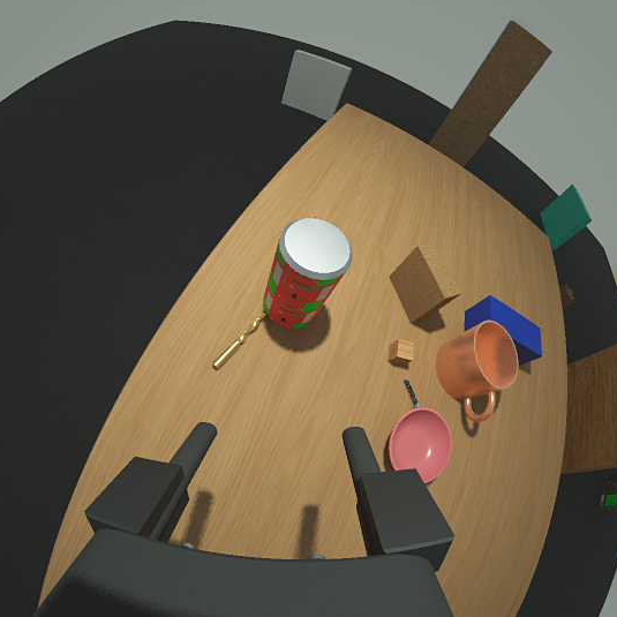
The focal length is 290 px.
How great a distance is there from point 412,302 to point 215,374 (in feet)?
0.864

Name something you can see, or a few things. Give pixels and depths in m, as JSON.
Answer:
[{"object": "bowl", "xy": [421, 443], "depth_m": 0.314}, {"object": "box", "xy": [423, 283], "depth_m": 0.345}, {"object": "block", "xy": [400, 352], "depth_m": 0.336}, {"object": "can", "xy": [305, 271], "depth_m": 0.232}, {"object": "mug", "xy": [466, 369], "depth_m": 0.312}, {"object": "bolt", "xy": [412, 393], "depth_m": 0.336}]

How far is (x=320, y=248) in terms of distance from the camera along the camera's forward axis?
0.243 metres

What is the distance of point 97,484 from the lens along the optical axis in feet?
0.682

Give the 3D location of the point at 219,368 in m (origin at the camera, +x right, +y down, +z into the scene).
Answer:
(-0.095, 0.064, 0.299)

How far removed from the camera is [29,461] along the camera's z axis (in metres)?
0.664

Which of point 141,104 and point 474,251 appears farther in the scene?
point 141,104

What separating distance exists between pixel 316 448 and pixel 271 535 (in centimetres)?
11.0

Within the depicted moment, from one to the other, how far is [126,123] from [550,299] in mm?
2499

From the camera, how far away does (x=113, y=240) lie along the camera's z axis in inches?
45.47

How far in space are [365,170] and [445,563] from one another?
0.662m

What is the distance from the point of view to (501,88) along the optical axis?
1.505 metres

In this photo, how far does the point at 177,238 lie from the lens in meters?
1.247

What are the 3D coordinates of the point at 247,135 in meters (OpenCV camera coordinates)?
(-0.409, -1.161, 1.691)

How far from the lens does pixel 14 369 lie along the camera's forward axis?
2.569 ft

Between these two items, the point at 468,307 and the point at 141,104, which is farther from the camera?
the point at 141,104

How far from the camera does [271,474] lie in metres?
0.266

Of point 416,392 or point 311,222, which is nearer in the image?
point 311,222
